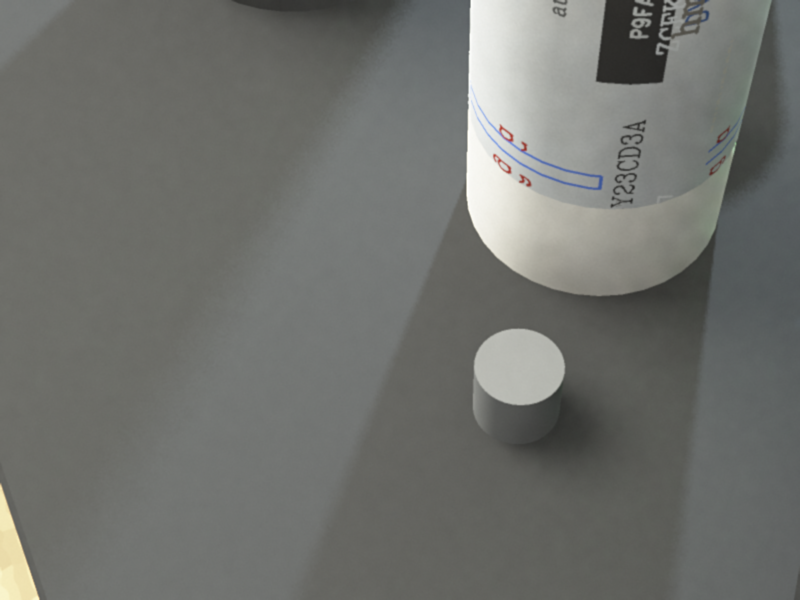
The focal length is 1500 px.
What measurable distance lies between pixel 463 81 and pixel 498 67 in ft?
0.337

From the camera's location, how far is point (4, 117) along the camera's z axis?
476mm

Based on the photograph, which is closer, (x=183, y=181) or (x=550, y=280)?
(x=550, y=280)

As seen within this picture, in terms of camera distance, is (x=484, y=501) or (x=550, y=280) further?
(x=550, y=280)

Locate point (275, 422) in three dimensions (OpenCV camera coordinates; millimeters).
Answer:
(-34, 33, 410)

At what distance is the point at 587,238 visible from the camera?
16.15 inches

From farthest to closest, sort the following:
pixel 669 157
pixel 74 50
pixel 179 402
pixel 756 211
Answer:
1. pixel 74 50
2. pixel 756 211
3. pixel 179 402
4. pixel 669 157

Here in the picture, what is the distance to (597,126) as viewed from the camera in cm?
37.3

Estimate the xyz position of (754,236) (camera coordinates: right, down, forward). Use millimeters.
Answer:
(105, -19, 443)

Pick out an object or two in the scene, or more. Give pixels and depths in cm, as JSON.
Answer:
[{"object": "cylinder", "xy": [517, 386], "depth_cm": 39.1}]

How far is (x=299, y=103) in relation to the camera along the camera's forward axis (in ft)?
1.565

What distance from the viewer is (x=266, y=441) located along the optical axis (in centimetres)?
40.6

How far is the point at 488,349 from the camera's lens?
0.397 meters

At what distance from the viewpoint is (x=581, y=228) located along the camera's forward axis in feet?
1.336

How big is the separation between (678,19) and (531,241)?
0.312 ft

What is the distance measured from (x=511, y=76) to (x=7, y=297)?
16.4 cm

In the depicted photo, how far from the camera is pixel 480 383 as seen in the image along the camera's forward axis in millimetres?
391

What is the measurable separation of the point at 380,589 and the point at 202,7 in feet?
0.721
